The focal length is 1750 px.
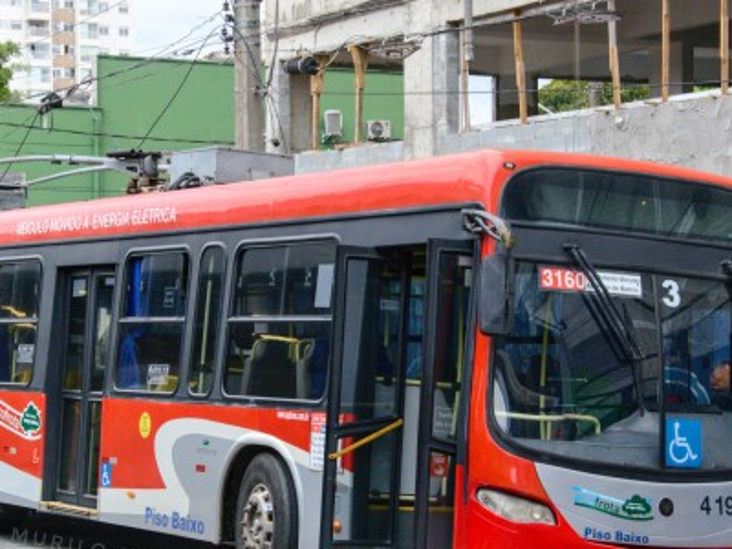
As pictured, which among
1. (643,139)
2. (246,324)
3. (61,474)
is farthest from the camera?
(643,139)

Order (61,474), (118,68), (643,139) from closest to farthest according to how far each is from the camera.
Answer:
(61,474) → (643,139) → (118,68)

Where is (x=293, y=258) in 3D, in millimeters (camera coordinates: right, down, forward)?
(-537, -115, 13017)

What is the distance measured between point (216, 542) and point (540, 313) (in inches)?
149

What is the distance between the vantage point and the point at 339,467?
12060mm

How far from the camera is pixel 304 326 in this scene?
12.7 metres

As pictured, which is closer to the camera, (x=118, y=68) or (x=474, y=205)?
(x=474, y=205)

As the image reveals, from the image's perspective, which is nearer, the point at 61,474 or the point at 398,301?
the point at 398,301

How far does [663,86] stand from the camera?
915 inches

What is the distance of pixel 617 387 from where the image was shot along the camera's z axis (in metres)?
11.1

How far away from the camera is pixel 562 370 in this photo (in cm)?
1099

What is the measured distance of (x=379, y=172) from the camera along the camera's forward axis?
1238 cm

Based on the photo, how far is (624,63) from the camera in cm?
2865

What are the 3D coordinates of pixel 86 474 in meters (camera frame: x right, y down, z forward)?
(-2.50, 1.79, 15.61)

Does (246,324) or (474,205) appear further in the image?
(246,324)

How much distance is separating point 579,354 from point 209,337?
380 cm

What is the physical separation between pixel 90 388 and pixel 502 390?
18.9 feet

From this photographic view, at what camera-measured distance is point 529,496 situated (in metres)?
10.7

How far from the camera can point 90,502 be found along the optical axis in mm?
15495

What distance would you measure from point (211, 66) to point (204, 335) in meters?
40.1

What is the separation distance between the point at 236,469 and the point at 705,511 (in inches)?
153

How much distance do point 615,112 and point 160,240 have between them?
412 inches

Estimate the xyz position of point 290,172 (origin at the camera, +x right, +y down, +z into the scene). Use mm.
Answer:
(-729, -975, 16846)
